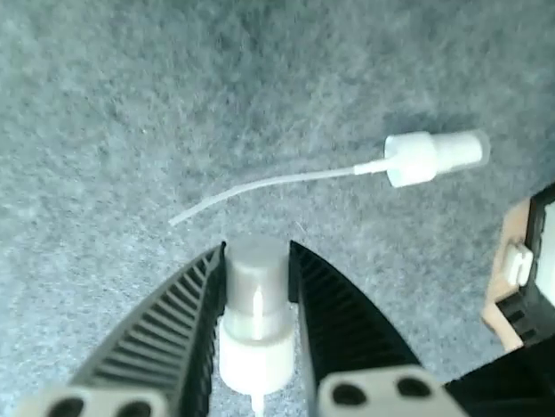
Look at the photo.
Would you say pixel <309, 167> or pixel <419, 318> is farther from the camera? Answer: Pixel <419, 318>
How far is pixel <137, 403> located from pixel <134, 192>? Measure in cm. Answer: 13.8 cm
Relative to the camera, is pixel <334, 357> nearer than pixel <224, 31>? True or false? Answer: True
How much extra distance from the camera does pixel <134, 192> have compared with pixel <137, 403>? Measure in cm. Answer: 12.4 cm
